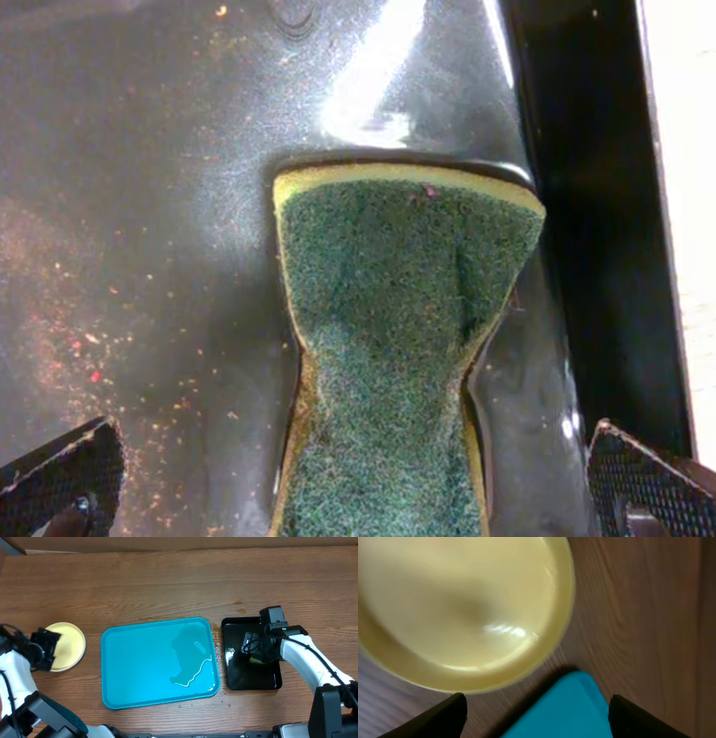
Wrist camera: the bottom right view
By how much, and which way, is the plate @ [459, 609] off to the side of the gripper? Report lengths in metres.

Left: 0.074 m.

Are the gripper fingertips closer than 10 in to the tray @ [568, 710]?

Yes.

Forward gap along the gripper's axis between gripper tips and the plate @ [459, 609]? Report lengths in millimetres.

Approximately 96 mm.

